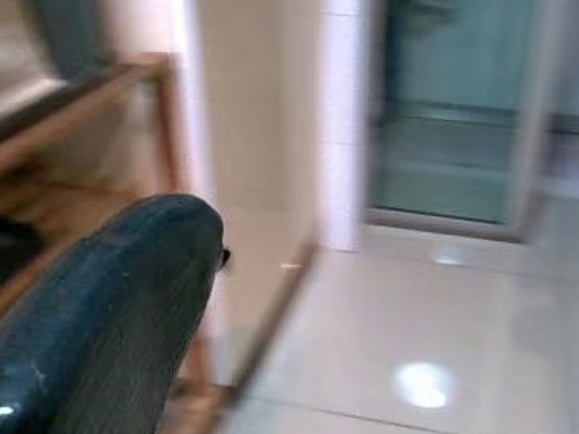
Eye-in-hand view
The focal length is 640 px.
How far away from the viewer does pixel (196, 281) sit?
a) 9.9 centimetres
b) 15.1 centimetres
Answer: a
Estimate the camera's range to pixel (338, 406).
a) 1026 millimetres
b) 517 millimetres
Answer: a
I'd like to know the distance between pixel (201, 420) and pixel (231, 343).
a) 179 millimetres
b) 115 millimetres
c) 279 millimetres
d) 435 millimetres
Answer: b
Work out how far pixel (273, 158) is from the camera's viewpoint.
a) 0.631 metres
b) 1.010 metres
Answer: b
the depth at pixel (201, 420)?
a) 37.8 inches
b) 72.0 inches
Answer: a
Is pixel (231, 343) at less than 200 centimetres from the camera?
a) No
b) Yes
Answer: b
